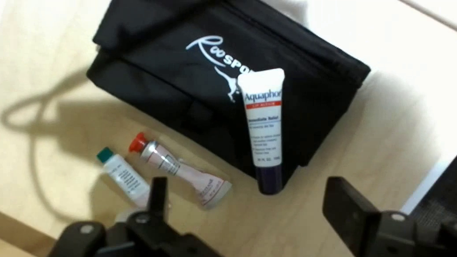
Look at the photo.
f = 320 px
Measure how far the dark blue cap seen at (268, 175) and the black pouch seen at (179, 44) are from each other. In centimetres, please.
10.7 centimetres or so.
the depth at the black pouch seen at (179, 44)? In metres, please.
Its depth is about 0.221 metres.
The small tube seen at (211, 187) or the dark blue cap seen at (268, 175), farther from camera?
The small tube, by depth.
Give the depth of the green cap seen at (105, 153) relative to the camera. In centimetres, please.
25.3 centimetres.
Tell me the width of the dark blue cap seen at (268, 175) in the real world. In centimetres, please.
1.6 centimetres wide.
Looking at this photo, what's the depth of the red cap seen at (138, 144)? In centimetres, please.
24.7 centimetres from the camera.
